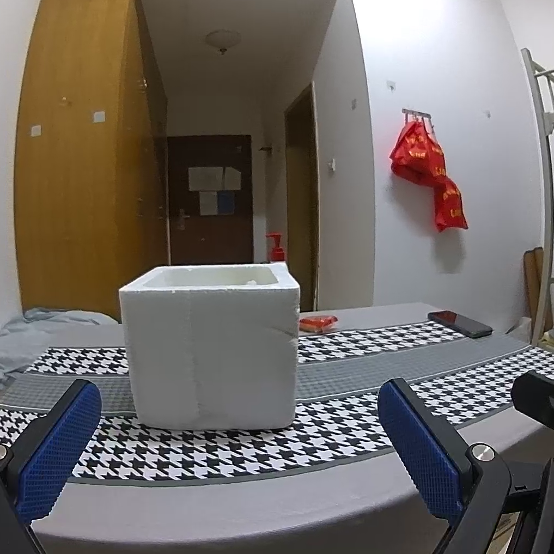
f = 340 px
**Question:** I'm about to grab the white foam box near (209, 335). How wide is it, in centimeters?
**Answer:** 17.1 cm.

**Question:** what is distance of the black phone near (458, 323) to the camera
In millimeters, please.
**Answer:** 614 mm.

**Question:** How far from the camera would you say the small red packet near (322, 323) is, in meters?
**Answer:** 0.652 m.

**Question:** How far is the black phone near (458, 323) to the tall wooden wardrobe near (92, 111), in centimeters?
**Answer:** 172.4 cm.

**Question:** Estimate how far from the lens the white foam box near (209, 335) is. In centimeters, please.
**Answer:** 32.2 cm.

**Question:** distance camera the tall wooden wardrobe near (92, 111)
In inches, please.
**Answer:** 55.3 in.

